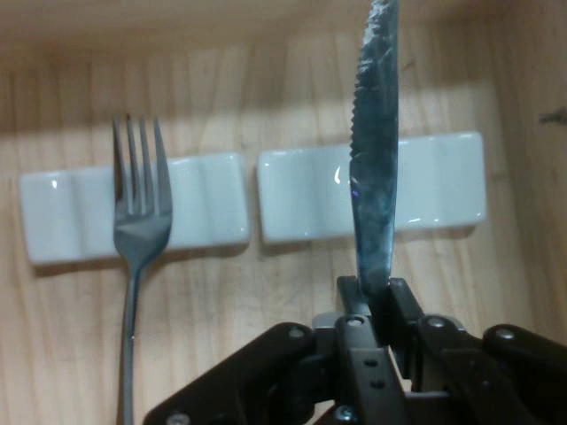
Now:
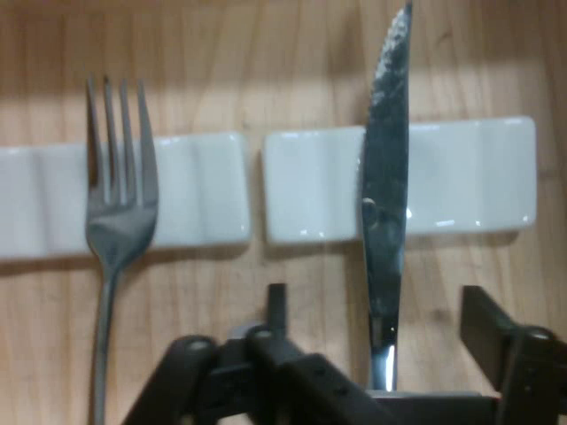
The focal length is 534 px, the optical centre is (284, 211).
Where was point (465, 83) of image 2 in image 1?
[427, 104]
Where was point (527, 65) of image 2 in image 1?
[478, 87]
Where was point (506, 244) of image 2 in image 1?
[464, 237]
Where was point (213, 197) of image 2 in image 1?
[217, 206]
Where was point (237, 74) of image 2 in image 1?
[235, 103]
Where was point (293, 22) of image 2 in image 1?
[280, 58]
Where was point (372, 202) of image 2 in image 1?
moved
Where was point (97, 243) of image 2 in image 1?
[123, 246]
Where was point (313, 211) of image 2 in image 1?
[299, 214]
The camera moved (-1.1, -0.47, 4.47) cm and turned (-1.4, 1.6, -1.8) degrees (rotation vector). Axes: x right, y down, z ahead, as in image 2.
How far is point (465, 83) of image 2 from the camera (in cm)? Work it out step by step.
Same point in image 1: (427, 104)
Lens distortion: small
Without the rotation = (427, 104) rotated by (1.4, -1.6, 1.8) degrees = (415, 95)
Disparity in x = 415 - 465 = -50 px
Pixels from centre = 415 - 284 = 131 px
Depth = (focal length * move right - pixels from centre * move ahead) / disparity = (534 * (-1.1) - 131 * 4.47) / (-50) = (-587.4 - 585.57) / (-50) = -1172.97 / (-50) = 23.5 cm
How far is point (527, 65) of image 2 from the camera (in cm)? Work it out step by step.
Same point in image 1: (478, 87)
Lens distortion: small
Without the rotation = (478, 87) rotated by (1.4, -1.6, 1.8) degrees = (466, 80)
Disparity in x = 466 - 527 = -61 px
Pixels from centre = 466 - 284 = 182 px
Depth = (focal length * move right - pixels from centre * move ahead) / disparity = (534 * (-1.1) - 182 * 4.47) / (-61) = (-587.4 - 813.54) / (-61) = -1400.94 / (-61) = 23.0 cm
